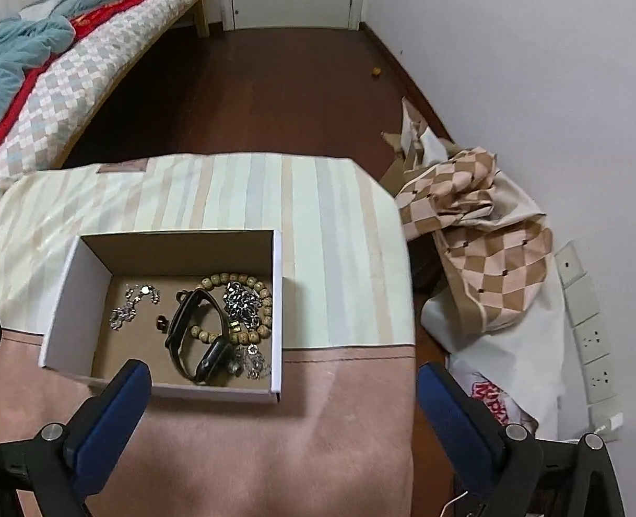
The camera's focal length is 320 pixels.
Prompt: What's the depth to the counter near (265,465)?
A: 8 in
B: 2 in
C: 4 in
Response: A

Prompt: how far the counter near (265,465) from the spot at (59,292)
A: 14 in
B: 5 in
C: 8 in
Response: C

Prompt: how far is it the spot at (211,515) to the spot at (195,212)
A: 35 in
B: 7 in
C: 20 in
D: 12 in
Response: D

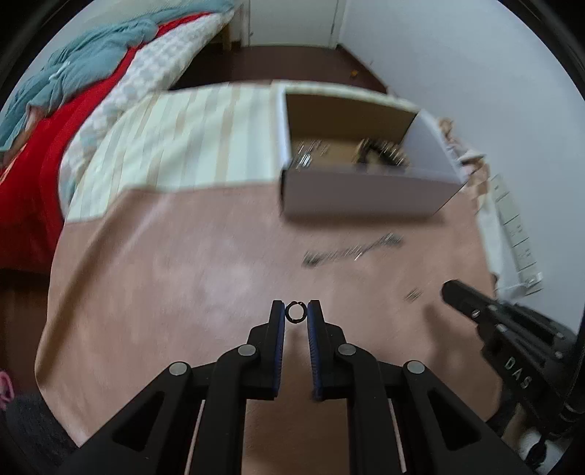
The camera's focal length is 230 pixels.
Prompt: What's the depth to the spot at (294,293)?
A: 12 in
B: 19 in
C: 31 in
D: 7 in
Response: D

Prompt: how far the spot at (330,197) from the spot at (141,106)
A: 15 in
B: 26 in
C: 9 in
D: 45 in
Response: A

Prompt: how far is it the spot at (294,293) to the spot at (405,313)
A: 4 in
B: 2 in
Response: A

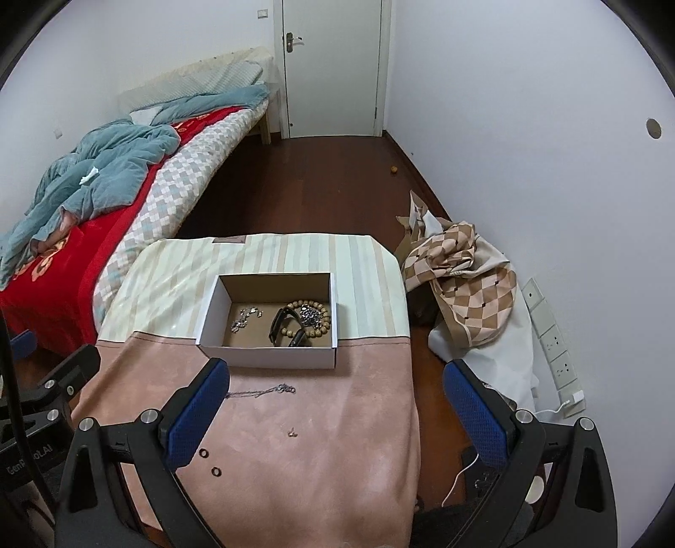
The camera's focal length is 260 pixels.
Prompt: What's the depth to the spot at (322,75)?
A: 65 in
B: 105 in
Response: A

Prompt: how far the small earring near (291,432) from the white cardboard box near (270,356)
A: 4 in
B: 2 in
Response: A

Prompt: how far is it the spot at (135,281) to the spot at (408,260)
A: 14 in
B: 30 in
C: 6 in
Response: B

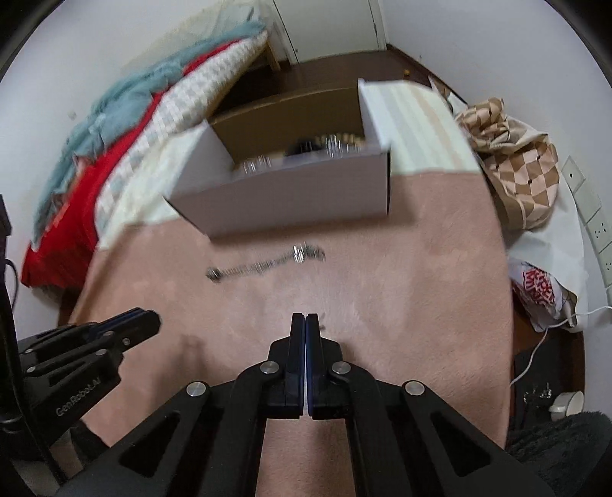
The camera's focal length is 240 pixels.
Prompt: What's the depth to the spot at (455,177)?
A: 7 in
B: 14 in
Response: A

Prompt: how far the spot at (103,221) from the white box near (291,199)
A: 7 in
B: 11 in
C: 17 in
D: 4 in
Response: C

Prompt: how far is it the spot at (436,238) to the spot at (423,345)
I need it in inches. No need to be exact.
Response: 3 in

